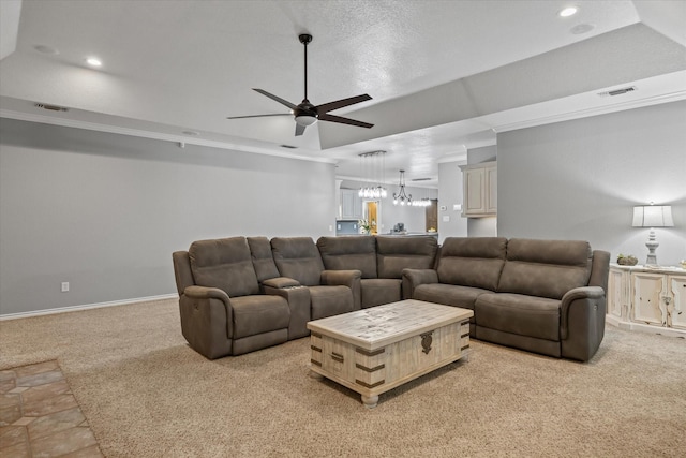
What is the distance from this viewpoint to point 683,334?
3.76m

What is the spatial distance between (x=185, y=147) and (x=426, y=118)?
13.3 feet

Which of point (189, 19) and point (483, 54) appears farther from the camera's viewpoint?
point (483, 54)

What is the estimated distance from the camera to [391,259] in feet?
16.6

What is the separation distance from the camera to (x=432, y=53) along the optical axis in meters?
3.58

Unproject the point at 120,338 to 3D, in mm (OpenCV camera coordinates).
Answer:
(-2411, 1185, 3902)

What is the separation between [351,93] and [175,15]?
2.28 meters

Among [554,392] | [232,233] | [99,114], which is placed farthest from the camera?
[232,233]

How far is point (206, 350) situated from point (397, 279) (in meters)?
2.56

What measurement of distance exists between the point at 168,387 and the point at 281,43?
124 inches

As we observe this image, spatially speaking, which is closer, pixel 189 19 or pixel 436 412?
pixel 436 412

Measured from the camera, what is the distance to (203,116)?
208 inches

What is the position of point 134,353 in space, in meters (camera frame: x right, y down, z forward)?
(-1.99, 1.19, 3.44)

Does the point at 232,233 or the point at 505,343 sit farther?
the point at 232,233

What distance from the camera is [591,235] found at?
15.9 feet

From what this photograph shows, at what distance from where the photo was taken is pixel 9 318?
4660mm

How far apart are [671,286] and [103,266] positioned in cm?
722

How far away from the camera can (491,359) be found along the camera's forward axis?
3.21m

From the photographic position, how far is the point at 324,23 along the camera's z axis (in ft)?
10.1

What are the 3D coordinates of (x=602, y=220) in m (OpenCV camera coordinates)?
(3.41, -0.11, 4.73)

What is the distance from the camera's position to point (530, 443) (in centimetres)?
196

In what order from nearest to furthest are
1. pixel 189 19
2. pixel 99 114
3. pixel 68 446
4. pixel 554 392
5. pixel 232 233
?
pixel 68 446, pixel 554 392, pixel 189 19, pixel 99 114, pixel 232 233

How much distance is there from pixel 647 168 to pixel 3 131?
8112 millimetres
